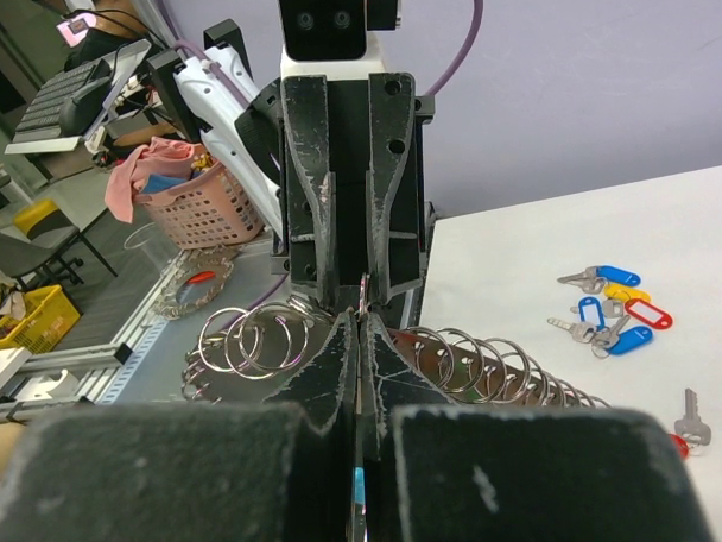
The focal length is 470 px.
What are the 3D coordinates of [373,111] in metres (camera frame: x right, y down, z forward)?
(0.006, -0.072, 0.209)

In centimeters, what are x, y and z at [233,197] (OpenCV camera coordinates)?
(-24.5, -14.0, 89.2)

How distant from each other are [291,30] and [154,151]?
81.2 centimetres

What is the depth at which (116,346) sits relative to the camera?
31.01 inches

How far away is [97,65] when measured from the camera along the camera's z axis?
0.708 metres

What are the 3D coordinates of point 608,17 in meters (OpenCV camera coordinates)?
(0.311, -0.319, 0.571)

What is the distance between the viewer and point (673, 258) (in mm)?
519

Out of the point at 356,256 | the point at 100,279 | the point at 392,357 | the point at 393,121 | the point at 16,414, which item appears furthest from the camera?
the point at 100,279

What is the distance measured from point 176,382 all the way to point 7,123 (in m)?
4.916

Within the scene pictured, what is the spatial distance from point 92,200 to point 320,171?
4.722 m

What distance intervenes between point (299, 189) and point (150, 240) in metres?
0.853

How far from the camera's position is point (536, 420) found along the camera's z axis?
0.112ft

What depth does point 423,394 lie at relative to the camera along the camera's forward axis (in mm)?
83

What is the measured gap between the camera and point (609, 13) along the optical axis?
22.37 inches

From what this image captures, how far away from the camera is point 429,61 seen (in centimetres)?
65.3

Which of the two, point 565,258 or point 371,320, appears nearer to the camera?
point 371,320

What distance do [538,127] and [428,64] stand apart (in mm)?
188

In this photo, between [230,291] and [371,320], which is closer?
[371,320]

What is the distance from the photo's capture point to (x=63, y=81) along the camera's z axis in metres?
0.791

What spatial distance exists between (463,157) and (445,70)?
14.2 cm

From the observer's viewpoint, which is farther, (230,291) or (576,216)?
(230,291)

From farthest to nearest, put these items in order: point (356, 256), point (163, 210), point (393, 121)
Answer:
point (163, 210), point (356, 256), point (393, 121)

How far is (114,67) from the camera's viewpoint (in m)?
0.682
